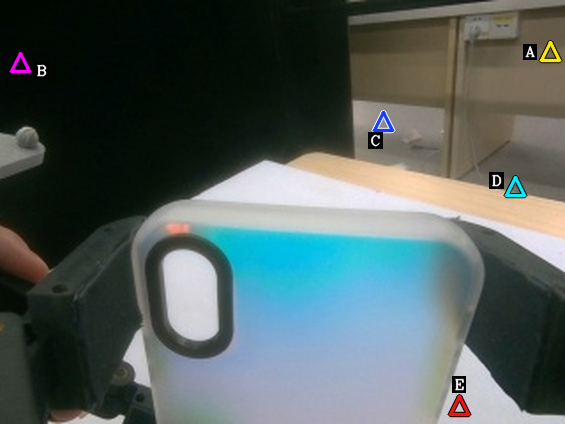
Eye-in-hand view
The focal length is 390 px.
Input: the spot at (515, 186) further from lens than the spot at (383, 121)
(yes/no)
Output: No
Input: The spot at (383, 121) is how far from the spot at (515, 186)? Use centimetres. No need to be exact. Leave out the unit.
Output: 109
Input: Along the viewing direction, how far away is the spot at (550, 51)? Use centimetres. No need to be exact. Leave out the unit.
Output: 130
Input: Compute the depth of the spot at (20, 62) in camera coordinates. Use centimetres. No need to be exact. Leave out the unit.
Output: 90
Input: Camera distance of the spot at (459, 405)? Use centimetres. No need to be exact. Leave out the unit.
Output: 22
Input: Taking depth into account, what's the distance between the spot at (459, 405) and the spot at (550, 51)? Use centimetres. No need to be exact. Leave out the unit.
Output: 147
